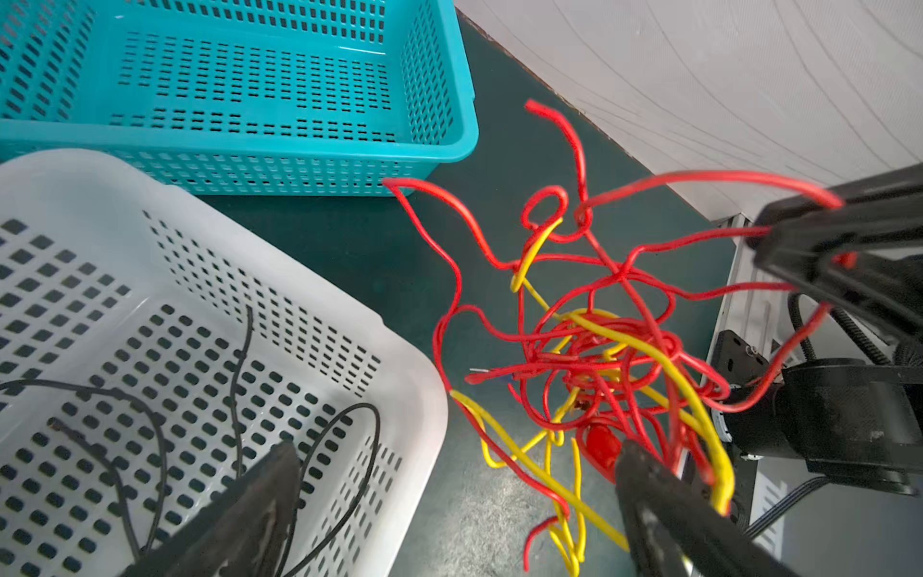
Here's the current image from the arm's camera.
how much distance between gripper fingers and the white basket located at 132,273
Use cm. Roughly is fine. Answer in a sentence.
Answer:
The distance from the fingertips to the white basket located at 132,273 is 27 centimeters.
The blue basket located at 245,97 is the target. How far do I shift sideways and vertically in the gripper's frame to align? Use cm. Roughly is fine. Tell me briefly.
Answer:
Move the gripper 22 centimeters left and 9 centimeters up.
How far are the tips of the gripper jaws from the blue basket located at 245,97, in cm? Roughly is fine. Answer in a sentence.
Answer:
Measured at the fingertips, my distance to the blue basket located at 245,97 is 39 centimeters.
